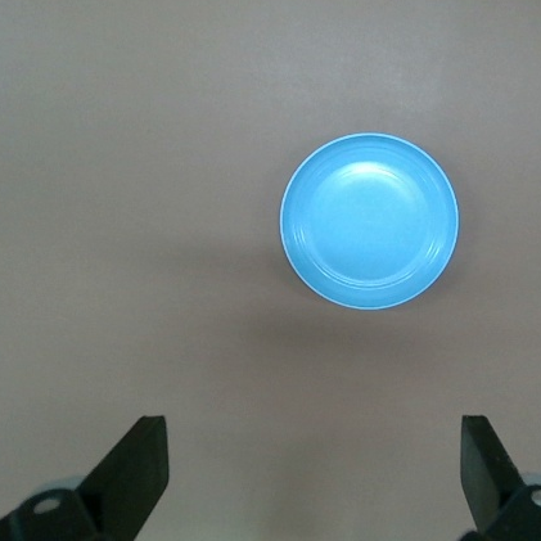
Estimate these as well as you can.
width (the blue plate at (370, 203)) (inches) = 8
the blue plate at (370, 203) depth value (inches) = 22
